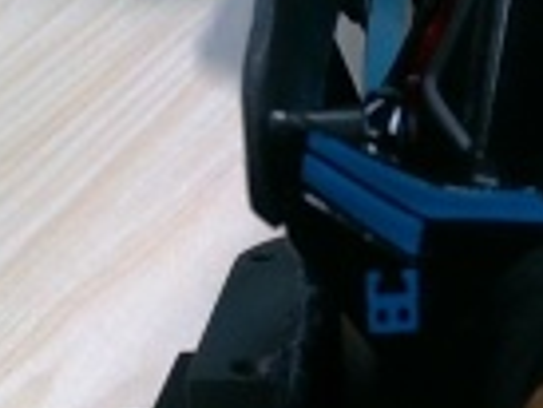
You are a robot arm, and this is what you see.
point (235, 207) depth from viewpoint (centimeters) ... 24.3
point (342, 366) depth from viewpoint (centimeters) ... 8.2
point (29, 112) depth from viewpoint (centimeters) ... 27.7
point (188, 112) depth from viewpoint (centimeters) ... 27.3
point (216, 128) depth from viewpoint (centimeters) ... 26.6
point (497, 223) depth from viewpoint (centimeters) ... 6.2
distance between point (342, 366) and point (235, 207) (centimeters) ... 16.3
